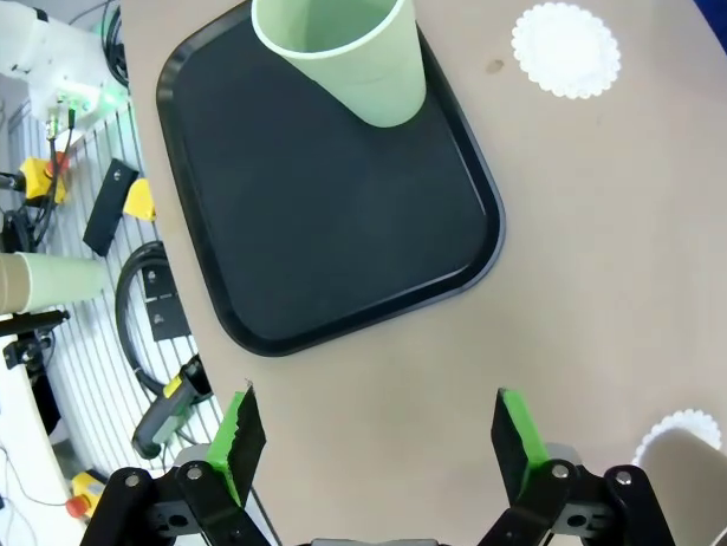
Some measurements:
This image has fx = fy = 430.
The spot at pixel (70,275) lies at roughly 0.545 m from the camera.
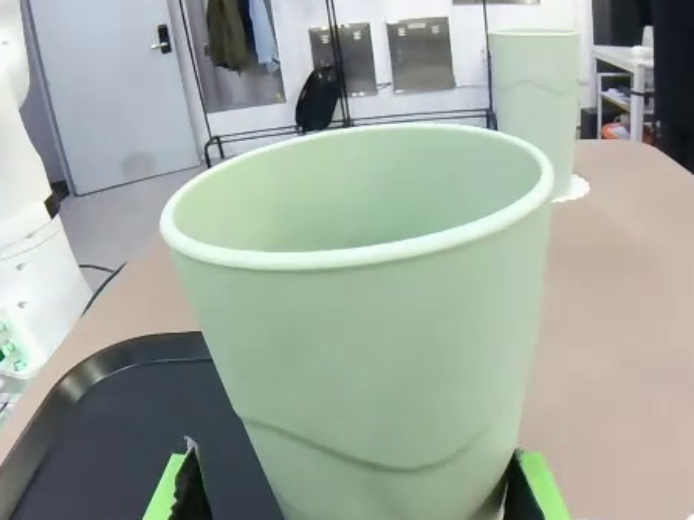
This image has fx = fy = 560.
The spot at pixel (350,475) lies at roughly 0.114 m from the camera.
